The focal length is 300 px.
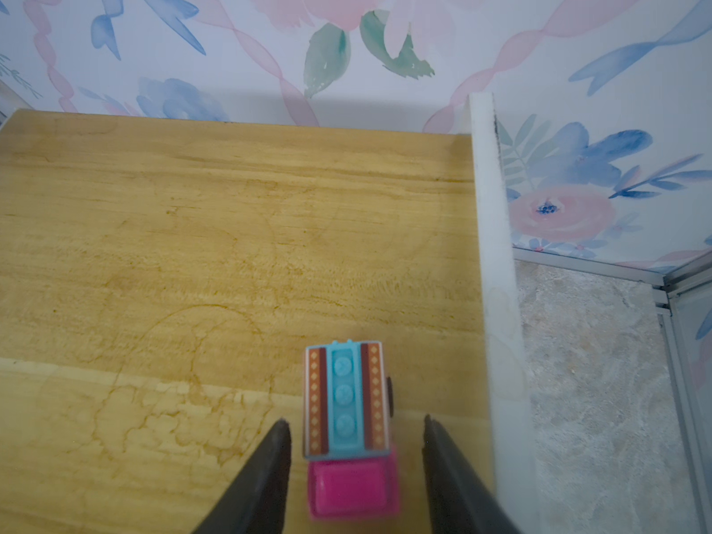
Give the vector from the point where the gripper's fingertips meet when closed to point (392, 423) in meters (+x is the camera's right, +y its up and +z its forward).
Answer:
(0.015, -0.005, 0.019)

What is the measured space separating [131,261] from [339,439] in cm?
13.0

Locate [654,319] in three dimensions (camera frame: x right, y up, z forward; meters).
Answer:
(0.455, -0.074, 0.455)

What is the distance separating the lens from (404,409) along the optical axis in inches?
4.52

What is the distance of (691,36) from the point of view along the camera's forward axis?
0.248 meters

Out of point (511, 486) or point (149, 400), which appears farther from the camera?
point (149, 400)

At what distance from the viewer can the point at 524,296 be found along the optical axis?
0.479m

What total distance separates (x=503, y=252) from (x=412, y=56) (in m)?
0.281

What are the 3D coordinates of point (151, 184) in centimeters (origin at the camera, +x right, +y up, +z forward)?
(-11.1, 4.2, 16.4)

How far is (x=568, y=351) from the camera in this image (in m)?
0.442

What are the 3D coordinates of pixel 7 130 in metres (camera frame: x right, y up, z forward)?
(-0.217, 0.080, 0.186)

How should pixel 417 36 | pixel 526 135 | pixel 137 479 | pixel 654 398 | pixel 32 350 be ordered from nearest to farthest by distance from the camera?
pixel 137 479 < pixel 32 350 < pixel 417 36 < pixel 526 135 < pixel 654 398

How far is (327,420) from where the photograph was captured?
85 mm

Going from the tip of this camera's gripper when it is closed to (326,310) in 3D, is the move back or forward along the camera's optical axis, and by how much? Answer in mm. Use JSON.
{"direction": "forward", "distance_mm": 37}

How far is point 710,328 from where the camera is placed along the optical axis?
17.83 inches

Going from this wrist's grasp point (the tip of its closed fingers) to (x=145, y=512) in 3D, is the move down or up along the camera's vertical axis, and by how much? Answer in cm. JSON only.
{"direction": "down", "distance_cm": 3.0}

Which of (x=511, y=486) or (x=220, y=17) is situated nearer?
(x=511, y=486)

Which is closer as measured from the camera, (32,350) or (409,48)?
(32,350)

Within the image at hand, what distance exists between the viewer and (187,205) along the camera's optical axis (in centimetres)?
15.7

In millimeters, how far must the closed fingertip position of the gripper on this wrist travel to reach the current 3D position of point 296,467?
30

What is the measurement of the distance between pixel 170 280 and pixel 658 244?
631mm

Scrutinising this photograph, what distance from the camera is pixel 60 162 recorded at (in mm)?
173

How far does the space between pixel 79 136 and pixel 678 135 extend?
0.528 meters

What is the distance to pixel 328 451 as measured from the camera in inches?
3.22

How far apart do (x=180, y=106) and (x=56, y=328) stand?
404 mm

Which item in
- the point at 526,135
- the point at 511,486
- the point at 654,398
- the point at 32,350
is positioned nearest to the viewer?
the point at 511,486

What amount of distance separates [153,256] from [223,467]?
0.313ft
